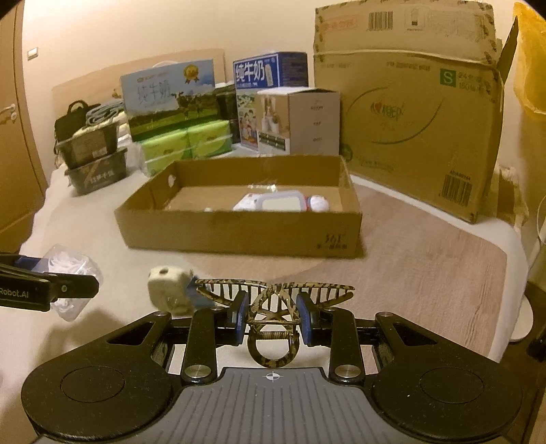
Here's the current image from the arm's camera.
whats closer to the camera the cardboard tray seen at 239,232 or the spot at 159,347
spot at 159,347
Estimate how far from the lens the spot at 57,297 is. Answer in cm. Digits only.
12.9
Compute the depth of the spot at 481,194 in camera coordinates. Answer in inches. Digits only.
12.6
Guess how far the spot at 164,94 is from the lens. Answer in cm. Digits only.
58.2
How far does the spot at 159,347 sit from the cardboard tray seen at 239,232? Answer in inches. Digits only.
9.4
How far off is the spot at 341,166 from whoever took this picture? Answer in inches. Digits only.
17.0
